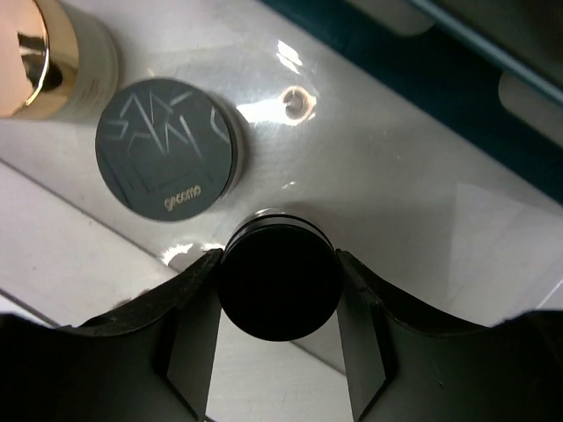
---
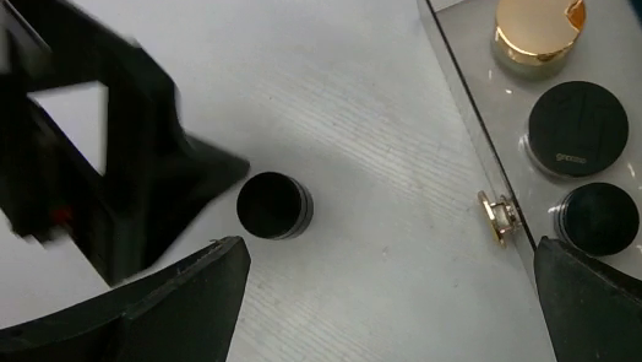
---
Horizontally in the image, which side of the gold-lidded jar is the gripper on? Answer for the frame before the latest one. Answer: Right
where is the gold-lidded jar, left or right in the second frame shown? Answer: Right
